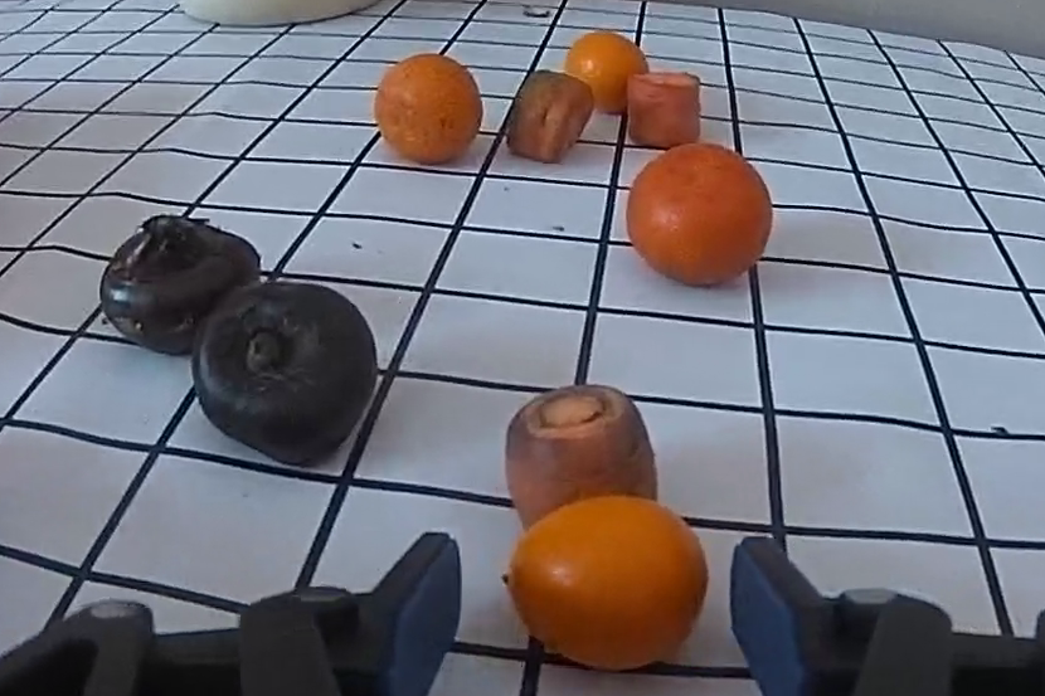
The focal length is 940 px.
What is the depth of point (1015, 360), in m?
0.263
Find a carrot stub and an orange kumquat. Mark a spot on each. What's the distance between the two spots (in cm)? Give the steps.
Carrot stub: at (581, 456), depth ≈ 17.7 cm
Orange kumquat: at (608, 582), depth ≈ 13.6 cm
Difference across the image ≈ 1.4 cm
Depth difference = 17.7 − 13.6 = 4.1 cm
Distance = √(difference across the image² + depth difference²) = √(1.4² + 4.1²) = 4.3 cm
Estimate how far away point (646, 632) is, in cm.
13.9
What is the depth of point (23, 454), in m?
0.197
